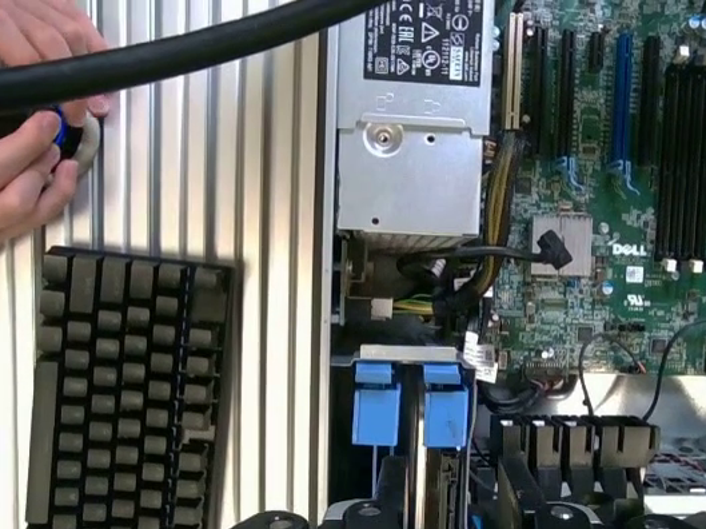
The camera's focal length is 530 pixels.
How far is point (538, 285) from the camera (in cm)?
39.0
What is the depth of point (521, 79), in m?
0.37
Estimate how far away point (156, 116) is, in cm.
37.9
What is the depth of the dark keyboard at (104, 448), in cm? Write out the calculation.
Real span ≈ 12.2 cm
Edge pixels: (31, 442), (213, 458)
Span in the image = √((213 - 31)² + (458 - 442)²) = 183 px
Depth = focal length · real span / span in the image = 530 · 12.2 / 183 = 35.3 cm
